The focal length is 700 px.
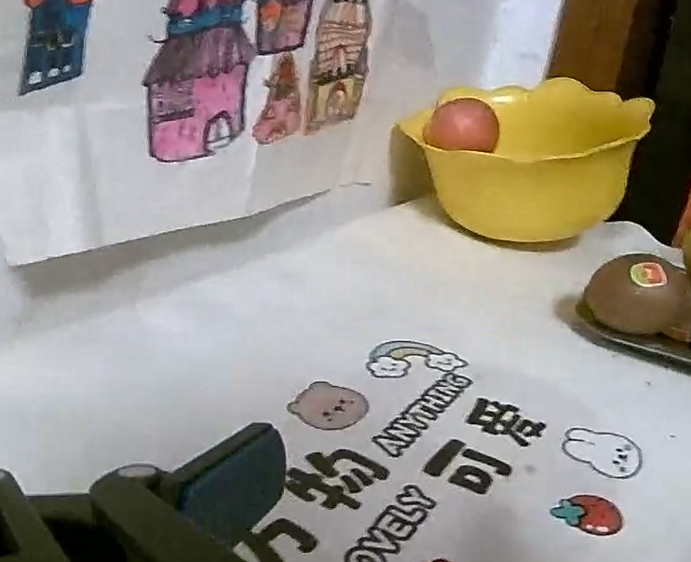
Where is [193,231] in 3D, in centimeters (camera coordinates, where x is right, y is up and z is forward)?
(-9.2, 2.8, 40.5)

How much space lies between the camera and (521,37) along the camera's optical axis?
0.713 meters

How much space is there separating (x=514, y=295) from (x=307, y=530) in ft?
0.921

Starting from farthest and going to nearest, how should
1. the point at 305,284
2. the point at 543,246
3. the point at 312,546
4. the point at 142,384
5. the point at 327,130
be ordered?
the point at 543,246, the point at 327,130, the point at 305,284, the point at 142,384, the point at 312,546

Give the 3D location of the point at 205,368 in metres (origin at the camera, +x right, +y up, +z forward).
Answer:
(-0.069, -0.042, 0.329)

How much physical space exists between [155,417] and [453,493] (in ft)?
0.423

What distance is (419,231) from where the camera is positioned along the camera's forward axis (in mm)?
564

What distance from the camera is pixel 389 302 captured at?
43.5 centimetres

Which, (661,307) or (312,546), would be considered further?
(661,307)

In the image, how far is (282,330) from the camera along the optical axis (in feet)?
1.244

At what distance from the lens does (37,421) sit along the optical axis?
265 millimetres

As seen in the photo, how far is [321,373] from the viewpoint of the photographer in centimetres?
34.5

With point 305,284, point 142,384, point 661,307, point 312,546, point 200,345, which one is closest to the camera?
point 312,546

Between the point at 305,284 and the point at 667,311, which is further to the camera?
the point at 305,284

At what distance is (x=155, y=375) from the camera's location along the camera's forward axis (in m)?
0.314

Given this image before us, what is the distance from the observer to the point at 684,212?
0.920 meters

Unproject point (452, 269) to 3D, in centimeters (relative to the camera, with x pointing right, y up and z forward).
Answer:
(7.8, 0.8, 50.0)

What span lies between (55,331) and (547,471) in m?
0.245

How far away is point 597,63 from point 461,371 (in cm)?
46.3

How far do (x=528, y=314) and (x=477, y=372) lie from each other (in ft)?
0.325

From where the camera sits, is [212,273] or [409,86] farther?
[409,86]

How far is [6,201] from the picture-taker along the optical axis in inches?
11.16

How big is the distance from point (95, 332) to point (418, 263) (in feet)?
0.829
